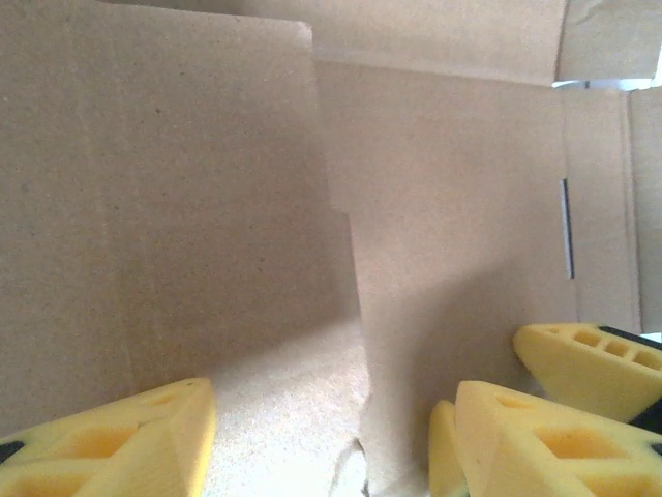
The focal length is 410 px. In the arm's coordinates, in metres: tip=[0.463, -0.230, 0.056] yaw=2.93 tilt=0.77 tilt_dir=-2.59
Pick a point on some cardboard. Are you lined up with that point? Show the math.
Cardboard: at (612, 36)
Going straight down, the gripper lands at: (260, 365)
Gap right in the picture ≈ 0.245 m
Gap up in the picture ≈ 0.180 m
Picture right, in the arm's axes = (cos(yaw), sin(yaw)) = (cos(2.93), sin(2.93)) = (-0.978, 0.210)
Picture up, in the arm's axes = (-sin(yaw), cos(yaw)) = (-0.210, -0.978)
Move = gap right × picture right + gap up × picture up = 0.245 × (-0.978, 0.210) + 0.180 × (-0.210, -0.978) = (-0.277, -0.125) m
Goal = tip + move = (0.463, -0.230) + (-0.277, -0.125) = (0.186, -0.355) m
Length of the move = √((-0.277)² + (-0.125)²) = 0.304 m
Lined up (within 0.02 m)? 0.304 ≥ 0.02, so no
